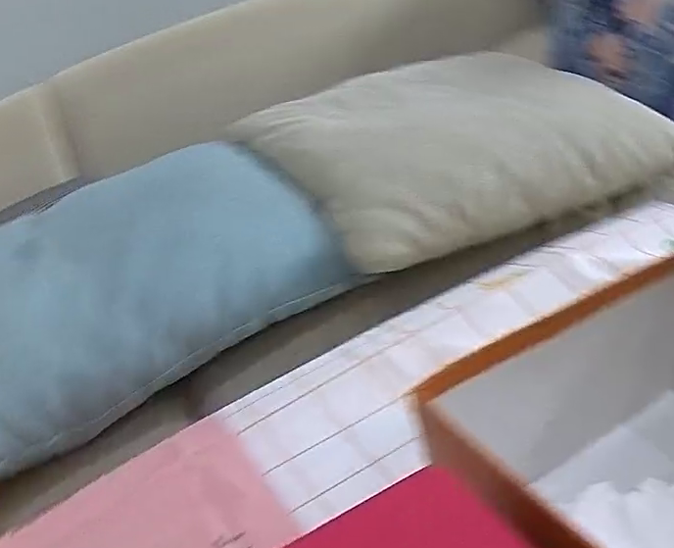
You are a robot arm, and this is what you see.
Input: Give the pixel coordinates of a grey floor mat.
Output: This image doesn't seem to have a grey floor mat in it.
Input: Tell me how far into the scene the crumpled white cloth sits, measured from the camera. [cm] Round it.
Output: I'd say 38 centimetres.
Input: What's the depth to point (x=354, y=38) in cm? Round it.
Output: Depth: 137 centimetres.
